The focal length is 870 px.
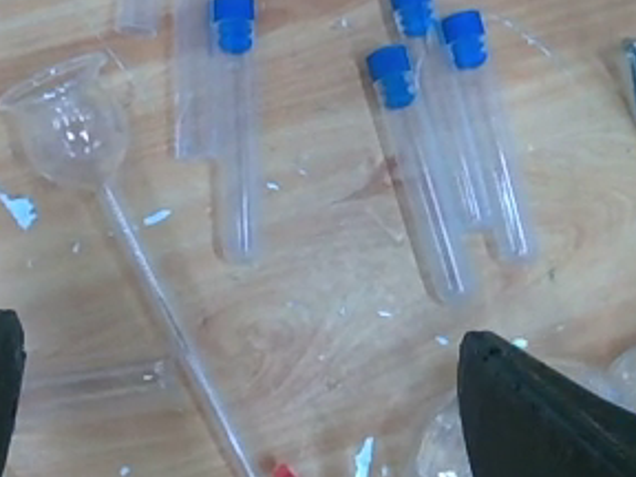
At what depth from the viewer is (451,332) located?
0.287 metres

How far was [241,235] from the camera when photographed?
0.273 metres

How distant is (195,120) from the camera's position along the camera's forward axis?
0.271 metres

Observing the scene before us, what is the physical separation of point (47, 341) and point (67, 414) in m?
0.023

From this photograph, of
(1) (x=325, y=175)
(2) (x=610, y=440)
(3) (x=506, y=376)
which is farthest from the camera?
(1) (x=325, y=175)

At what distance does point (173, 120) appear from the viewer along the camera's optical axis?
27.0 centimetres

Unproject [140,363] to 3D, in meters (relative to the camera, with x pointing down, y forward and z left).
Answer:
(0.039, 0.264, 0.055)

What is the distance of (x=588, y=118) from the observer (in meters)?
0.302

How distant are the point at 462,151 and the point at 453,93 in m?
0.019

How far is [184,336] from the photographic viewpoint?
267mm

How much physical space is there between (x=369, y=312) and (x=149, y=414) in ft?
0.253

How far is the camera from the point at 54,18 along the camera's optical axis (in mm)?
264

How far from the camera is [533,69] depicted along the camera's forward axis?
0.299 m

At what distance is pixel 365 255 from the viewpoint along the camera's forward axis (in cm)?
28.2

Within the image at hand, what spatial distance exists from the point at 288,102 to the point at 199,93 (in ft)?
0.094

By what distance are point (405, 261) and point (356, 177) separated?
31 millimetres

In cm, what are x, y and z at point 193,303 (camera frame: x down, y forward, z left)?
(2.0, 26.8, 3.9)

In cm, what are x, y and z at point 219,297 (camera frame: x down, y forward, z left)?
(1.8, 27.0, 3.1)

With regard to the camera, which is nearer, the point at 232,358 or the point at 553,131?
the point at 232,358

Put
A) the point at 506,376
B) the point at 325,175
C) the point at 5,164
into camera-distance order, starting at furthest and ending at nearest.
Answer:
the point at 325,175, the point at 5,164, the point at 506,376

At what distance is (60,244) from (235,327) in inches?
2.37

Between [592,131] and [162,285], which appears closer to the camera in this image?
[162,285]
